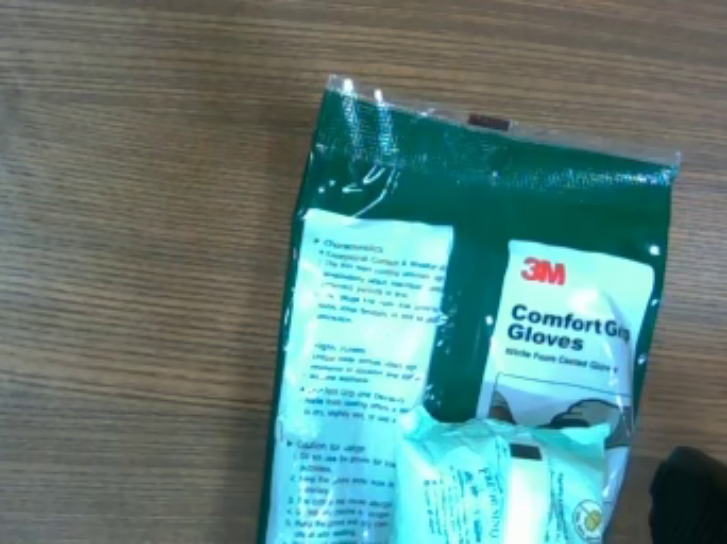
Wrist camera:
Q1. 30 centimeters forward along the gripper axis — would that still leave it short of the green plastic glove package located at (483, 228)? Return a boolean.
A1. False

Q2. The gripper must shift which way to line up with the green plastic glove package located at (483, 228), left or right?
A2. right

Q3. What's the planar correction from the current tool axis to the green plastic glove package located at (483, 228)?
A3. 6.5 centimeters right; 2.5 centimeters down

